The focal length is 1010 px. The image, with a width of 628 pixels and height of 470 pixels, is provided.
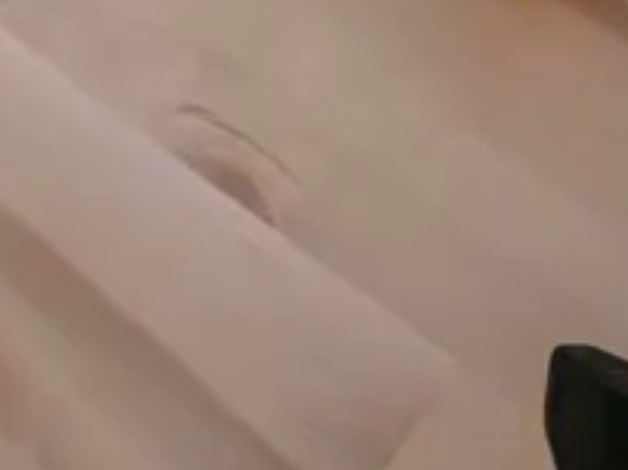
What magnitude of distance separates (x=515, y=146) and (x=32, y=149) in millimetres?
131

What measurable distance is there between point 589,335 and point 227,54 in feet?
0.375

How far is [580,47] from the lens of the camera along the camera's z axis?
0.814 feet

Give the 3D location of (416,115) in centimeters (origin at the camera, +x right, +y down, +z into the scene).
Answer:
(2.4, -3.0, 25.5)

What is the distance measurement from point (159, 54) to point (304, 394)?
0.325 ft

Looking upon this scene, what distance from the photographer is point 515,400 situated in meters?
0.245

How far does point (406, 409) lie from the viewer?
0.251 metres

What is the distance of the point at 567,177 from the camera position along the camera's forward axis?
0.809 ft

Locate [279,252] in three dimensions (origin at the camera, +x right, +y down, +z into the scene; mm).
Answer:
(-10, 4, 261)

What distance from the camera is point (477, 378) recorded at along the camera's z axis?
0.812ft

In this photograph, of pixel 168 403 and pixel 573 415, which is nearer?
pixel 573 415

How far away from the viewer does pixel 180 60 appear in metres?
0.270

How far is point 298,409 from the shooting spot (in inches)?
10.09

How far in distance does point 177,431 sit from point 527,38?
13.2cm

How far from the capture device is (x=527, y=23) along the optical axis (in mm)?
251

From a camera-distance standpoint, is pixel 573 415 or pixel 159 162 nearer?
pixel 573 415

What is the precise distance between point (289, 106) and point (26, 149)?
0.254 ft

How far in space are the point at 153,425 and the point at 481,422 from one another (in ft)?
0.274

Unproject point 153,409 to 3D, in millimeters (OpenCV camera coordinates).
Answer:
(-43, 46, 265)

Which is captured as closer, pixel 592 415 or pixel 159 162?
pixel 592 415

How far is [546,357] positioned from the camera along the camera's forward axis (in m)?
0.245
